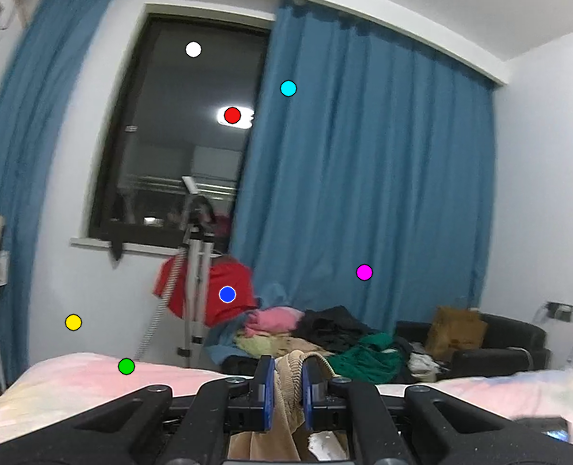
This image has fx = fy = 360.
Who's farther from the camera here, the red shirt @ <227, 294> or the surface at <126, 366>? The red shirt @ <227, 294>.
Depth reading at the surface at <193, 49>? 193cm.
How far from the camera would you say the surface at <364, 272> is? 192cm.
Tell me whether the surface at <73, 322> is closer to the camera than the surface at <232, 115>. Yep.
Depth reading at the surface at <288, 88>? 184cm.
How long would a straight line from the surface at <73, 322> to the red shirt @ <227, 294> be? 91cm.
